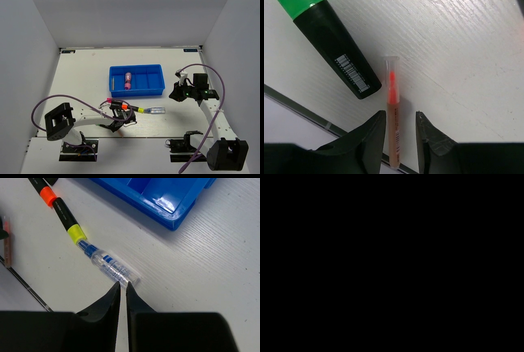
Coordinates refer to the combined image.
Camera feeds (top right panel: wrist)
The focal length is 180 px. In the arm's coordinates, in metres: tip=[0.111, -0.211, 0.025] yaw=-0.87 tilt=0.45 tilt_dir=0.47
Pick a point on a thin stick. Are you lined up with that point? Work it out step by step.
Thin stick: at (393, 120)
Where the gripper would land: (399, 107)
Error right in the picture ≈ -0.005 m
Error up in the picture ≈ -0.013 m
Picture right, in the arm's axes = (cos(yaw), sin(yaw)) = (cos(-0.87), sin(-0.87)) = (0.645, -0.764)
Picture up, in the arm's axes = (-sin(yaw), cos(yaw)) = (0.764, 0.645)
Move = error right · picture right + error up · picture up = -0.005 · (0.645, -0.764) + (-0.013) · (0.764, 0.645) = (-0.013, -0.005) m
New position = tip + move = (0.111, -0.211) + (-0.013, -0.005) = (0.098, -0.216) m
Distance to move = √((-0.013)² + (-0.005)²) = 0.014 m
Lined up (within 0.02 m)? 0.014 < 0.02, so yes
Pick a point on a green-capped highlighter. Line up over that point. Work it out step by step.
Green-capped highlighter: at (332, 42)
Where the gripper would land: (399, 107)
Error right in the picture ≈ -0.046 m
Error up in the picture ≈ 0.059 m
Picture right, in the arm's axes = (cos(yaw), sin(yaw)) = (cos(-0.87), sin(-0.87)) = (0.645, -0.764)
Picture up, in the arm's axes = (-sin(yaw), cos(yaw)) = (0.764, 0.645)
Move = error right · picture right + error up · picture up = -0.046 · (0.645, -0.764) + 0.059 · (0.764, 0.645) = (0.015, 0.073) m
New position = tip + move = (0.111, -0.211) + (0.015, 0.073) = (0.126, -0.138) m
Distance to move = √(0.015² + 0.073²) = 0.075 m
Lined up already (within 0.02 m)? 0.075 ≥ 0.02, so no
